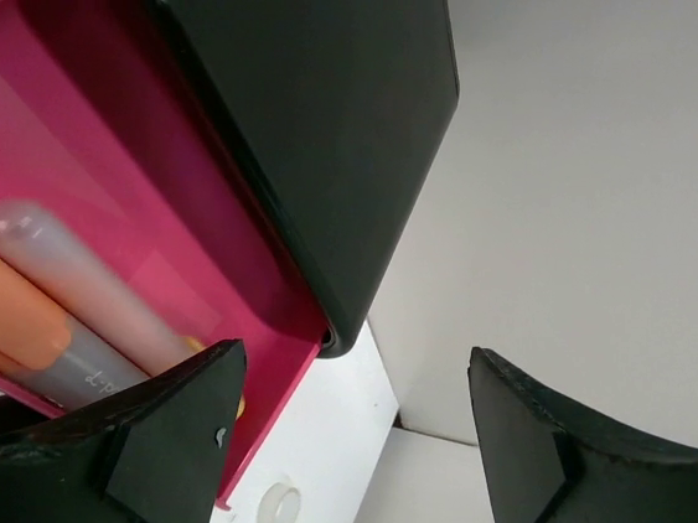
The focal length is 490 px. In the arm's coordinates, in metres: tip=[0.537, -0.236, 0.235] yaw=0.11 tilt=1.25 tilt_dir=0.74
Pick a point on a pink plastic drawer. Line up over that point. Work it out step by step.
Pink plastic drawer: pixel (93, 130)
Spot straight below the gripper: (173, 324)
Gap right in the image ≈ -0.016 m
Gap up in the image ≈ 0.066 m
Image right, in the arm's axes = (cos(yaw), sin(yaw)) = (cos(0.11), sin(0.11)) = (0.994, 0.110)
Image up, in the arm's axes = (-sin(yaw), cos(yaw)) = (-0.110, 0.994)
Move = gap right × image right + gap up × image up = -0.016 × (0.994, 0.110) + 0.066 × (-0.110, 0.994) = (-0.023, 0.064) m
Goal = tip + move = (0.537, -0.236) + (-0.023, 0.064) = (0.514, -0.172) m
Distance to move = √((-0.023)² + 0.064²) = 0.068 m
Lined up already (within 0.02 m)? 0.068 ≥ 0.02, so no
